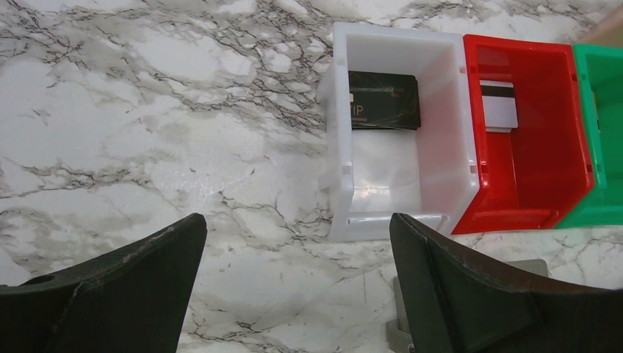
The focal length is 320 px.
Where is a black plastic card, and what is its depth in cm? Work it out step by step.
Position in the image: (384, 99)
Endpoints: (384, 73), (384, 128)
Apparent size = 128 − 73 = 55 px
Physical size ≈ 5.9 cm
Distance = focal length × physical size / apparent size = 320 × 5.9 / 55 = 34.3 cm
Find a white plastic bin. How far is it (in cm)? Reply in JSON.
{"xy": [337, 132], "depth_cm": 25.0}
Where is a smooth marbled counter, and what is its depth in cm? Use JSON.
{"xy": [147, 110], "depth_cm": 29.6}
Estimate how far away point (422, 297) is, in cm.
10.8
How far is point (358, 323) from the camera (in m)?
0.307
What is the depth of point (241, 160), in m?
0.307
